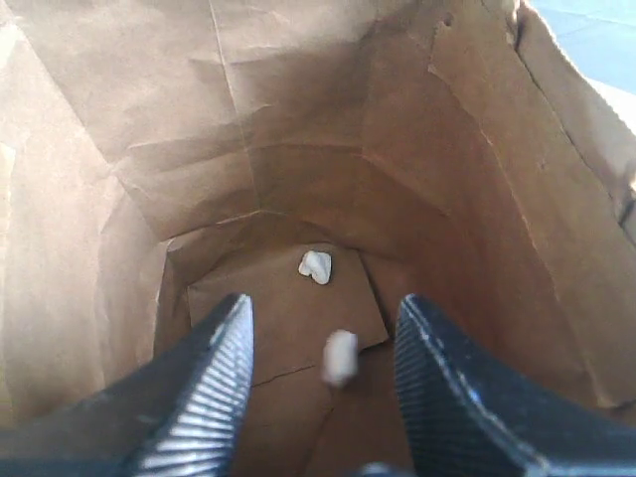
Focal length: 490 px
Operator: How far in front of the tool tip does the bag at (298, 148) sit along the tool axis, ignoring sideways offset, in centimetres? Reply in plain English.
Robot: The remaining forward travel before the fingers are even with the bag at (298, 148) is 18.1 centimetres.
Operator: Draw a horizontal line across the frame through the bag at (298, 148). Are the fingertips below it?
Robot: Yes.
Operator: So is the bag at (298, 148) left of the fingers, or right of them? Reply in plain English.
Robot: To bring the tool in line with the bag at (298, 148), nudge it left.
